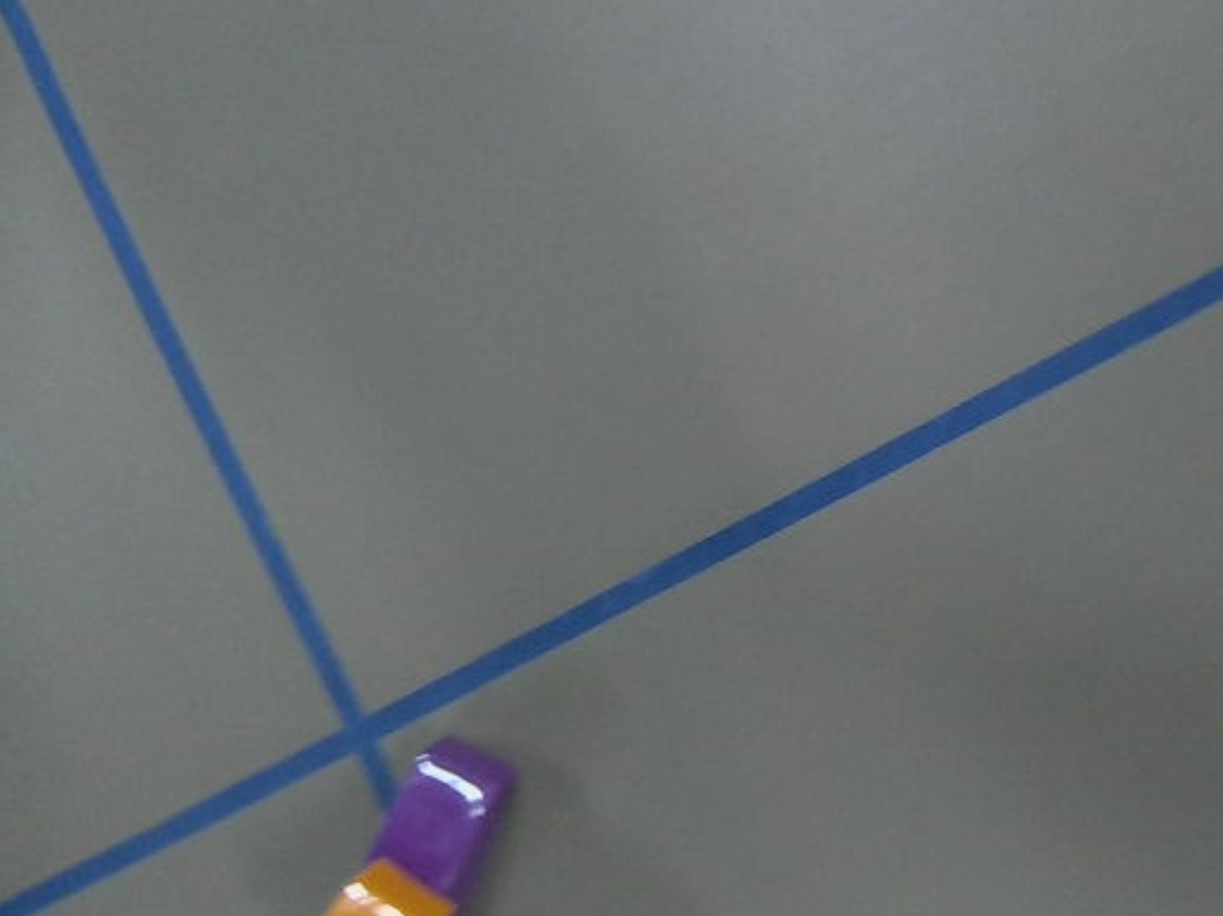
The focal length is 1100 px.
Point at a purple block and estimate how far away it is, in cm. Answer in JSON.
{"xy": [443, 812], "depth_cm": 38.0}
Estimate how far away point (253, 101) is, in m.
0.417
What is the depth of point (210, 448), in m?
0.420
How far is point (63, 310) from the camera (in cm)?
43.0
